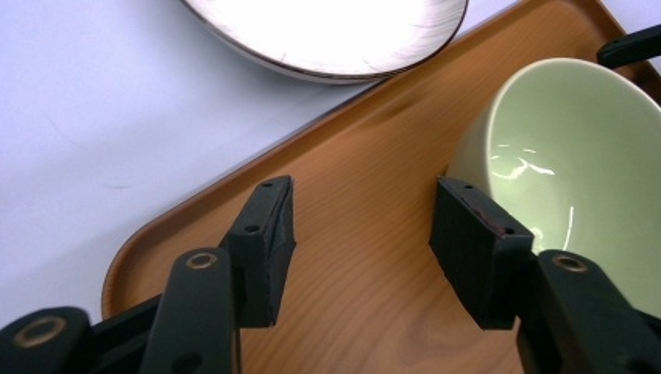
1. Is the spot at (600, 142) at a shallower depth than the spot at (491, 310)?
No
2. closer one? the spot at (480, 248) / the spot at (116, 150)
The spot at (480, 248)
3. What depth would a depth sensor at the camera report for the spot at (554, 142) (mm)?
233 millimetres
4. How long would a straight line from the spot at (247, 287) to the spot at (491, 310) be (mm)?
59 millimetres
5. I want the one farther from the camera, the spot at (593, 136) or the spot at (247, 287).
The spot at (593, 136)
